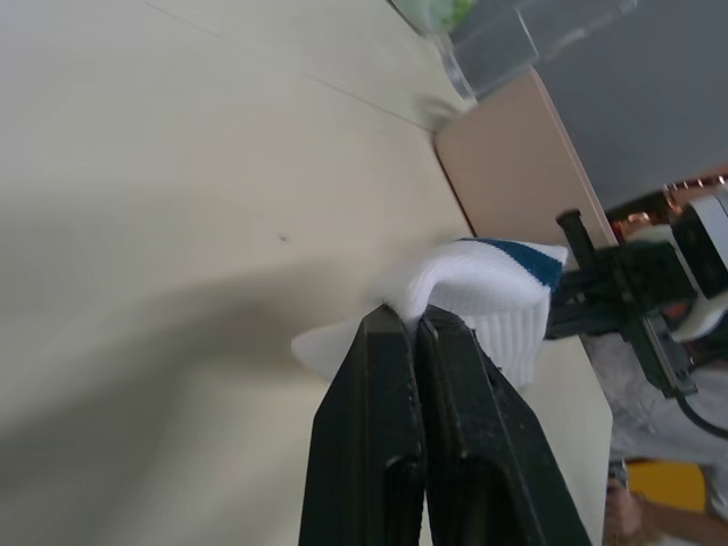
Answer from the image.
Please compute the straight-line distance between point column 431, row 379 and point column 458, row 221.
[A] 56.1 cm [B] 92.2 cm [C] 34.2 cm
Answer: C
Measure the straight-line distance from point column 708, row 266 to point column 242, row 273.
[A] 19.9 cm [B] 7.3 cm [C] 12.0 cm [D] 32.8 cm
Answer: A
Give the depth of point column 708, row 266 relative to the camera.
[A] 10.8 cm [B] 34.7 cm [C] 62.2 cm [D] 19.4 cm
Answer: D
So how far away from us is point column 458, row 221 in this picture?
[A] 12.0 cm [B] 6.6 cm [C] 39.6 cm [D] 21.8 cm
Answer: C
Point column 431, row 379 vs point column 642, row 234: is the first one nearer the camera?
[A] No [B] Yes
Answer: B
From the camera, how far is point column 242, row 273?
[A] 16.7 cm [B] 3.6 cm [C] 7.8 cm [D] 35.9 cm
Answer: A
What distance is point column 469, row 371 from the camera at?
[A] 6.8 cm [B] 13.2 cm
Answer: A
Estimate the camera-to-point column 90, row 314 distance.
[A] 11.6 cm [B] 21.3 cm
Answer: A
